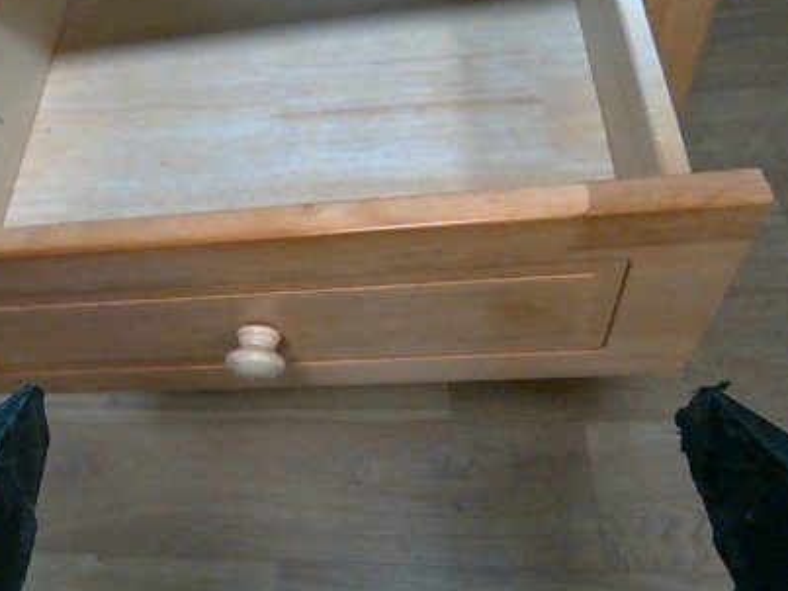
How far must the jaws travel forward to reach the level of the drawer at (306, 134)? 32.6 cm
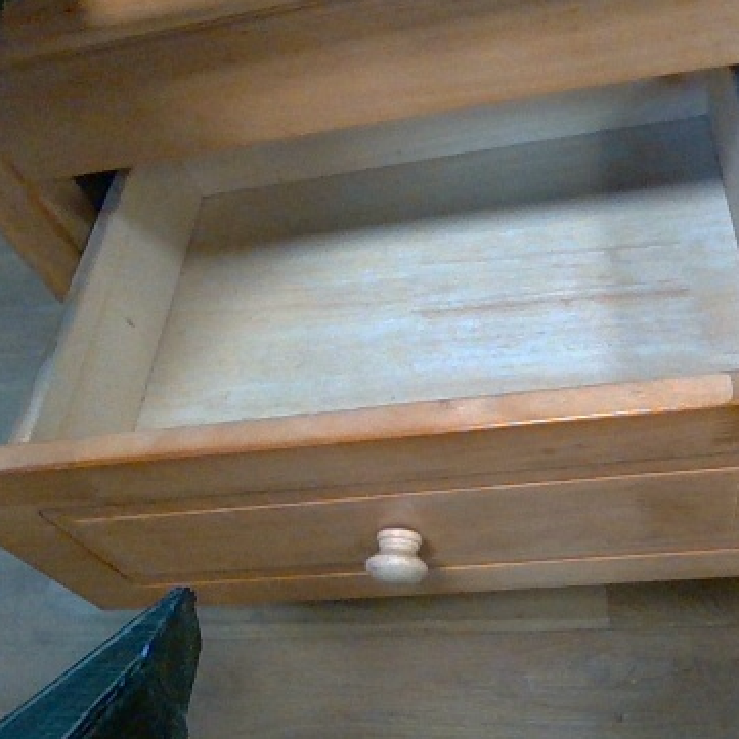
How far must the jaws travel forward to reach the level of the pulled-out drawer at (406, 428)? 15.7 cm
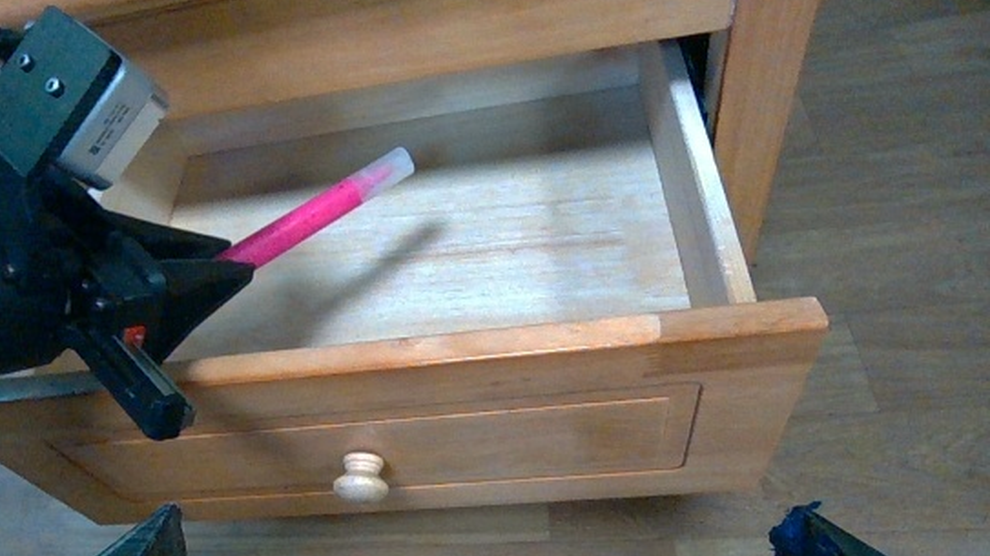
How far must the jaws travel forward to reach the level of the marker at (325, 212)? 27.8 cm
